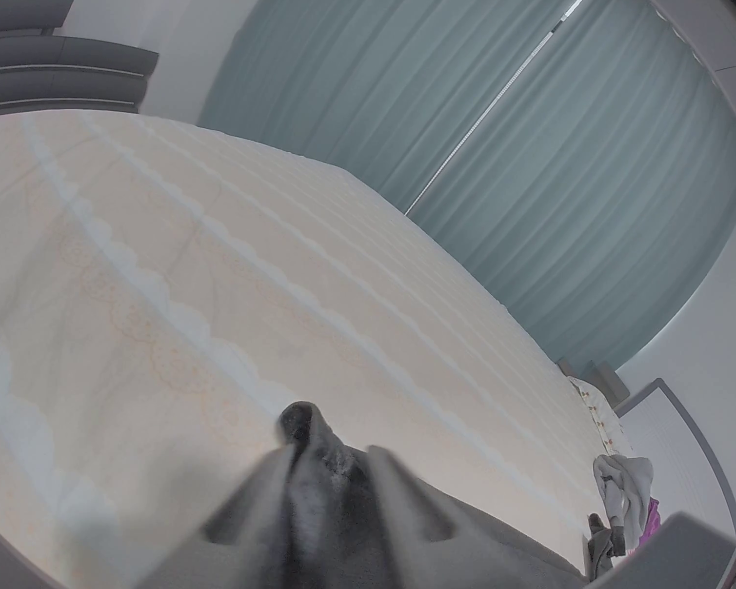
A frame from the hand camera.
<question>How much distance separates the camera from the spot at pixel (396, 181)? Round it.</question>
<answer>1.32 m, roughly.</answer>
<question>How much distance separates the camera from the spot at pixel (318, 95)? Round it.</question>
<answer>1.26 m, roughly.</answer>
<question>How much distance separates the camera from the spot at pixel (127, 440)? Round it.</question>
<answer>0.05 m, roughly.</answer>
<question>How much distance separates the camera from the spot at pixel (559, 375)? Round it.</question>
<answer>0.93 m, roughly.</answer>
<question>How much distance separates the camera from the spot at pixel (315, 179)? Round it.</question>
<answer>0.50 m, roughly.</answer>
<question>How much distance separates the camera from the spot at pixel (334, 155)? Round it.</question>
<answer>1.35 m, roughly.</answer>
